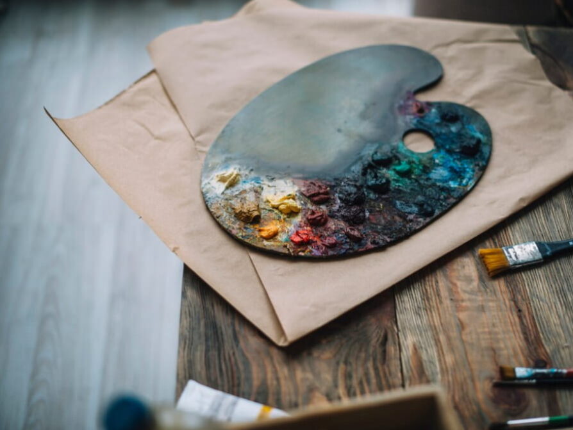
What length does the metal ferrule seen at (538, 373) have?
2.1 inches
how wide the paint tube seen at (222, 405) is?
1.2 inches
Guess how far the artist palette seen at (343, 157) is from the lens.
42.1 inches
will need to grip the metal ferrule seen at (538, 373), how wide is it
0.4 inches
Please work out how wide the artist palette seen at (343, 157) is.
9.7 inches
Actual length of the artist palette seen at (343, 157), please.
14.4 inches
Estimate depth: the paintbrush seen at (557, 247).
39.0 inches
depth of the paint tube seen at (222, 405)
34.5 inches
